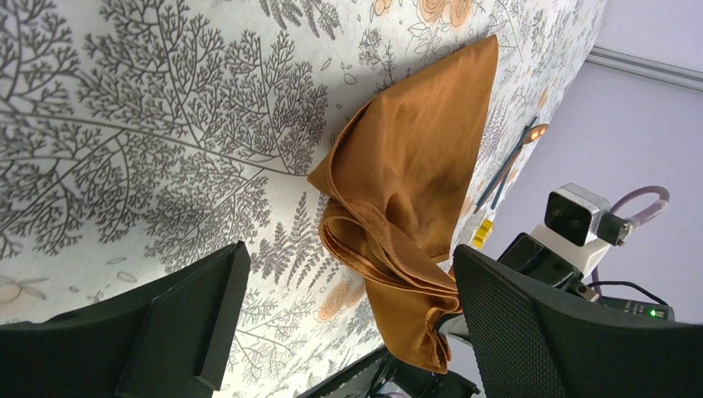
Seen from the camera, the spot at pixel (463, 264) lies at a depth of 13.4 centimetres.
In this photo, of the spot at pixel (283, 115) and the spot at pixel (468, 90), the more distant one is the spot at pixel (468, 90).
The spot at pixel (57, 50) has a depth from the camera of 8.5 centimetres.
